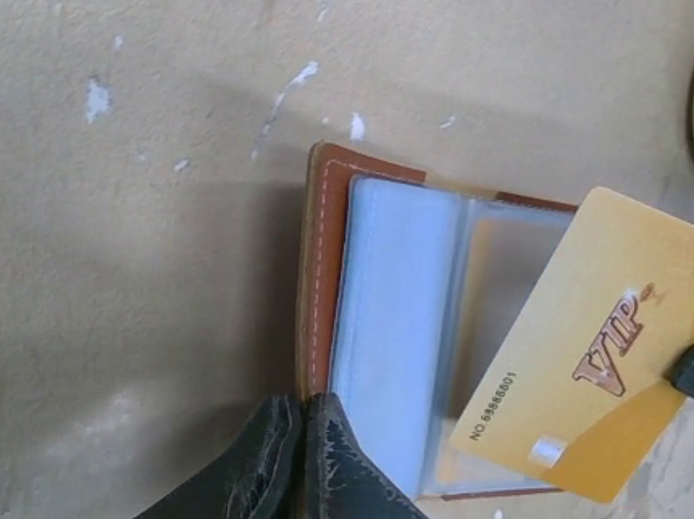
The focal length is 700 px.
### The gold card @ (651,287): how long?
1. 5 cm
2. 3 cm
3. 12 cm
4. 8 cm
4

